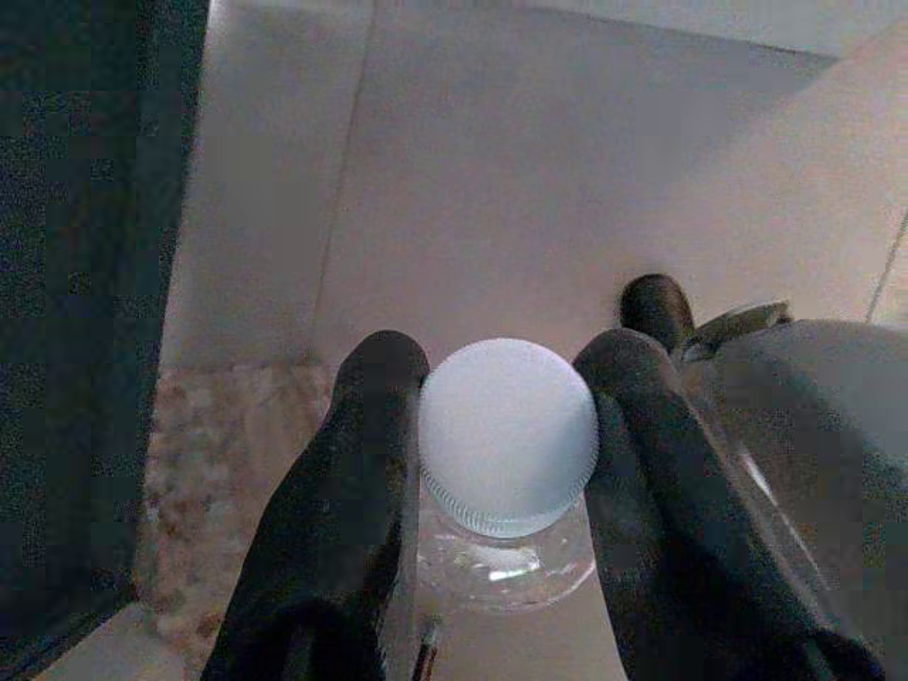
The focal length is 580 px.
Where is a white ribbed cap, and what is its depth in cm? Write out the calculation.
Position in the image: (508, 433)
Opposite edges: (508, 339), (508, 536)
Size in pixels = 536 − 339 = 197 px
Actual size ≈ 2.9 cm
Distance from the camera = focal length × actual size / size in pixels = 580 × 2.9 / 197 = 8.5 cm
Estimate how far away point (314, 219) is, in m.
0.655
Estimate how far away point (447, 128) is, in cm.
62.2
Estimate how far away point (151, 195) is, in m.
0.635
